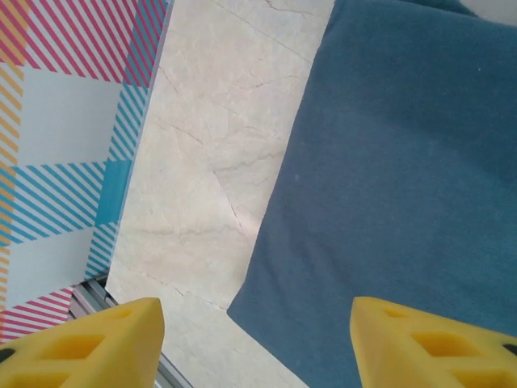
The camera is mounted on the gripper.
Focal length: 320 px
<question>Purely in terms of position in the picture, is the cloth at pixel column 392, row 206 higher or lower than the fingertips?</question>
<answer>The cloth at pixel column 392, row 206 is higher in the picture.</answer>
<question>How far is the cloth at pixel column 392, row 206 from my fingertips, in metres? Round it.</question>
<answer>About 0.12 metres straight-line.</answer>
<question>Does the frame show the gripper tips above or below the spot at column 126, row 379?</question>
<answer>The gripper tips appear above the spot at column 126, row 379 in the frame.</answer>
